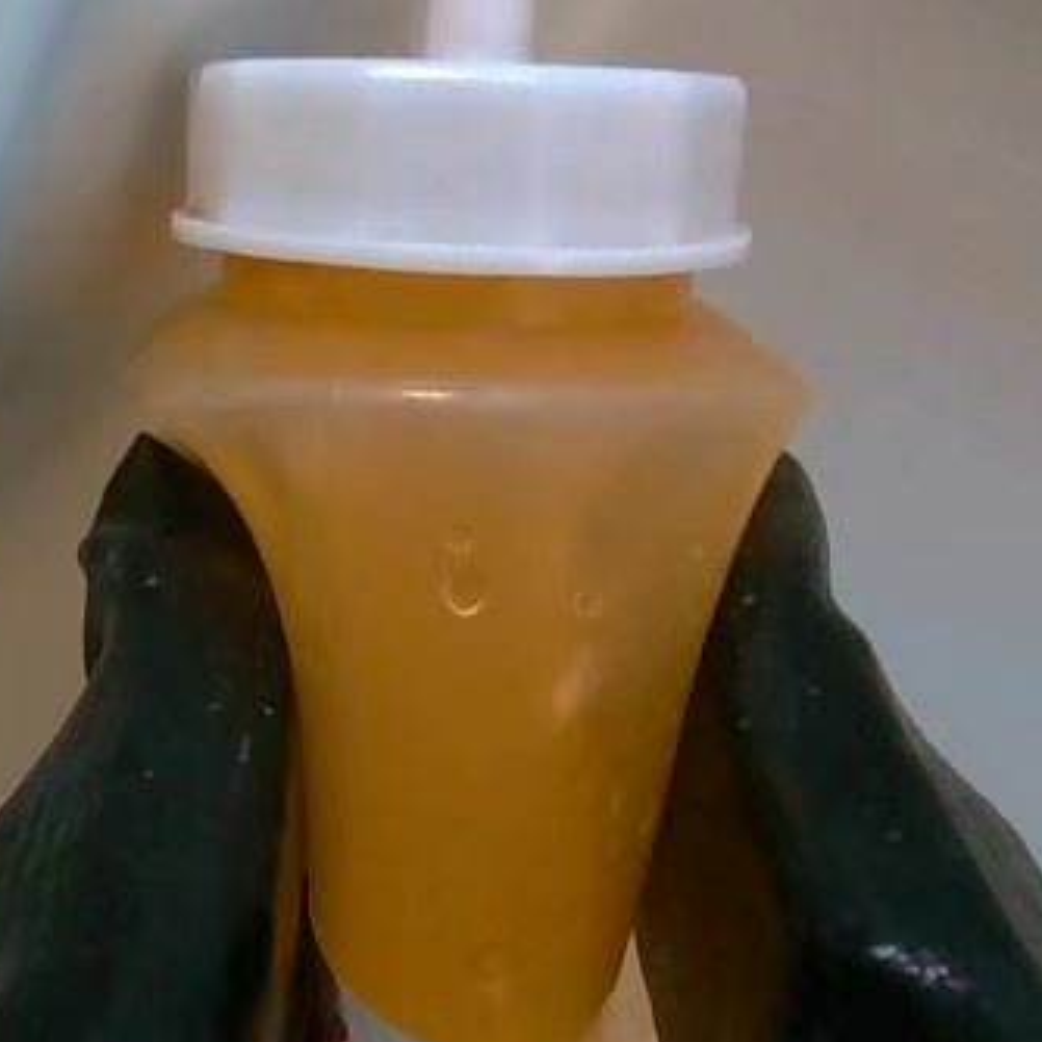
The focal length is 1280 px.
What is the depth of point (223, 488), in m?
0.072
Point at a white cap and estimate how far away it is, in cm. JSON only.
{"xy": [472, 157], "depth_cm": 6.9}
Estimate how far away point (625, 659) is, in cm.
6.8
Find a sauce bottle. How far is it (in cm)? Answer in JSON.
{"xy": [466, 400], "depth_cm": 6.3}
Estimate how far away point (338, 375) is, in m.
0.065
